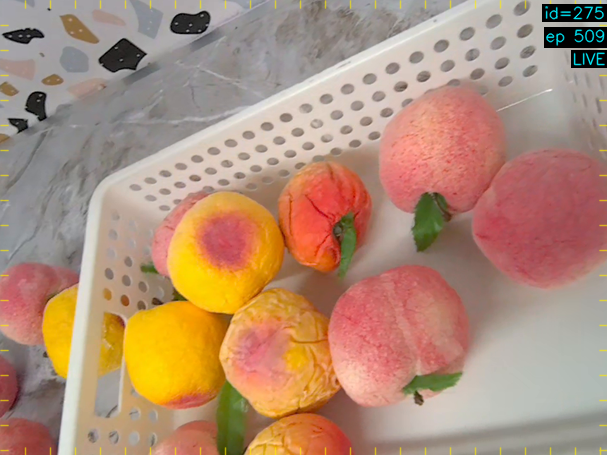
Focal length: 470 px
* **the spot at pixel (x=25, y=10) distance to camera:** 539 millimeters
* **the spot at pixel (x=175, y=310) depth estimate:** 308 millimeters
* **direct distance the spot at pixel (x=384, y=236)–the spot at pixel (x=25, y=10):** 467 millimeters
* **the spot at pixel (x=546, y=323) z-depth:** 253 millimeters
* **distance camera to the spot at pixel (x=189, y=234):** 286 millimeters
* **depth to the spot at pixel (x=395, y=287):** 238 millimeters
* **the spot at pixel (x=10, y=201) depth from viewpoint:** 595 millimeters
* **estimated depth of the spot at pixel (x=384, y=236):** 322 millimeters
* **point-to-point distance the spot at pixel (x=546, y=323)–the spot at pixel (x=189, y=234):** 209 millimeters
